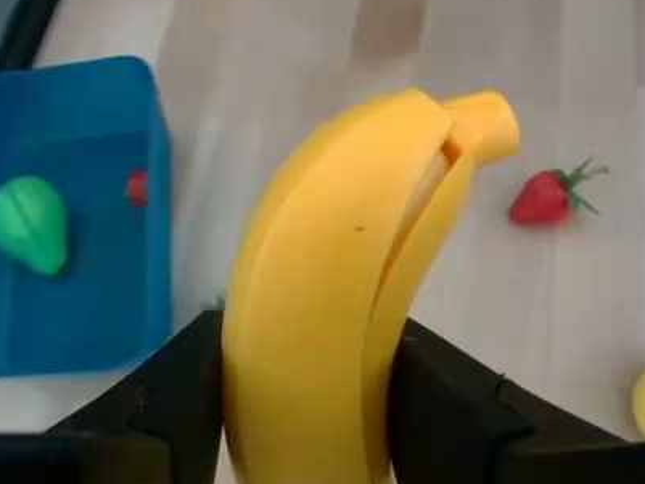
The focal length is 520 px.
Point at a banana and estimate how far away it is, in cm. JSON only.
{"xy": [364, 198], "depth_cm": 7.1}
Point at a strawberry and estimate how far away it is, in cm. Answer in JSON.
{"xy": [546, 205], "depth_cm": 29.5}
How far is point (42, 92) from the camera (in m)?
0.33
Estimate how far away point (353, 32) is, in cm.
37.7
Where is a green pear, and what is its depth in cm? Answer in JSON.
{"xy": [23, 206], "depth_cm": 30.4}
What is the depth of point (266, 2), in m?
0.40
